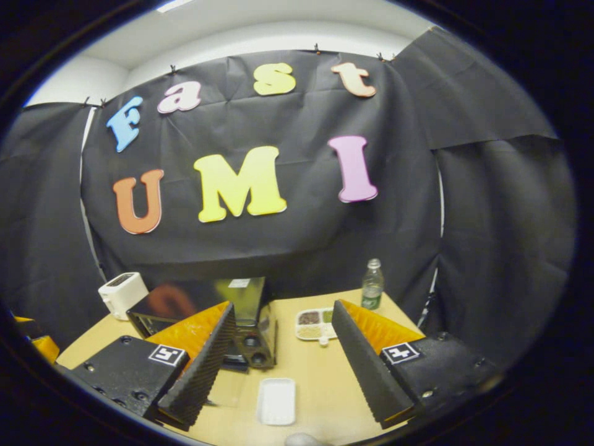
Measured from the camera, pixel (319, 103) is 0.692 m away.
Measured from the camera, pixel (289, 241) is 0.744 m away.
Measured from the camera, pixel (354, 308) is 0.123 m away.
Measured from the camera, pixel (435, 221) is 0.772 m away.
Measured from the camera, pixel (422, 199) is 0.757 m away.
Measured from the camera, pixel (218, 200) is 0.711 m away.
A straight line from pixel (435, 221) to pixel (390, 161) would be 0.380 m long.
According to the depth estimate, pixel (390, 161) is 0.743 m from the camera.
